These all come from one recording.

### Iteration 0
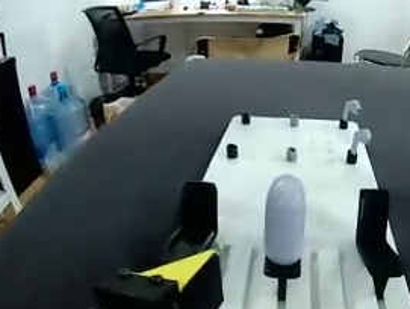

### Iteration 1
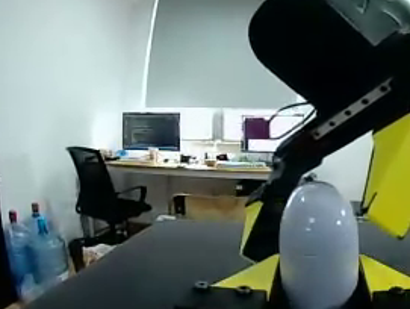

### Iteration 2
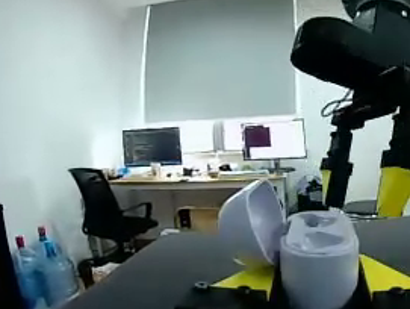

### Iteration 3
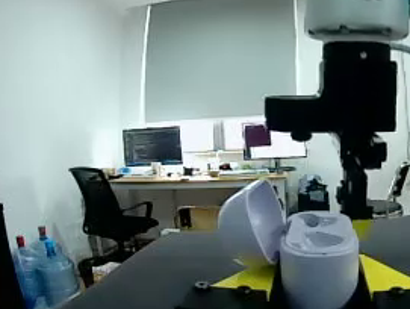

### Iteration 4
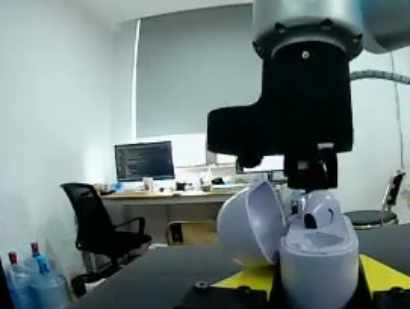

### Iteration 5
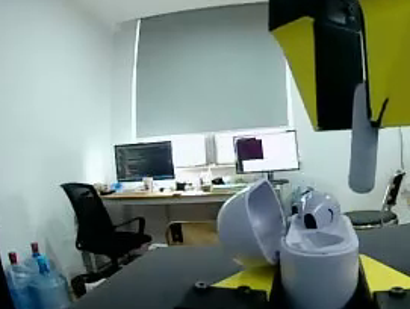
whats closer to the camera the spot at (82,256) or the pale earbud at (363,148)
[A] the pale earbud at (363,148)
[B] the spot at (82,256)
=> [A]
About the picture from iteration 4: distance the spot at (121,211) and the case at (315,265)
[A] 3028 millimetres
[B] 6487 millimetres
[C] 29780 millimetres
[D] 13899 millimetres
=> [A]
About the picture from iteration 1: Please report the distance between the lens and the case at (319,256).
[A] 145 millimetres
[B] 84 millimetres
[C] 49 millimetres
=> [B]
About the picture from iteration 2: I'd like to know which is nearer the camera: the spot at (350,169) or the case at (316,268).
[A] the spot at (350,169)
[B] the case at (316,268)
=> [B]
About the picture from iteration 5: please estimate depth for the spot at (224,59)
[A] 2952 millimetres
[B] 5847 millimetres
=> [A]
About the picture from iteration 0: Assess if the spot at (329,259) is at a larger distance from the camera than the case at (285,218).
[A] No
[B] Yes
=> [B]
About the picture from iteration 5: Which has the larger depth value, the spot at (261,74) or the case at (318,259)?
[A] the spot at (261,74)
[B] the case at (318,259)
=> [A]
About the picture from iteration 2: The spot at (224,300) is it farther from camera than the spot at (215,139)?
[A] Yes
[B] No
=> [B]
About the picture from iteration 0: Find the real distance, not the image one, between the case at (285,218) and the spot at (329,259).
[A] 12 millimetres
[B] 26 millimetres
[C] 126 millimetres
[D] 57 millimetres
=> [D]
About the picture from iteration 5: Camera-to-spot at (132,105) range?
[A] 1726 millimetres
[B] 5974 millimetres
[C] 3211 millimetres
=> [C]
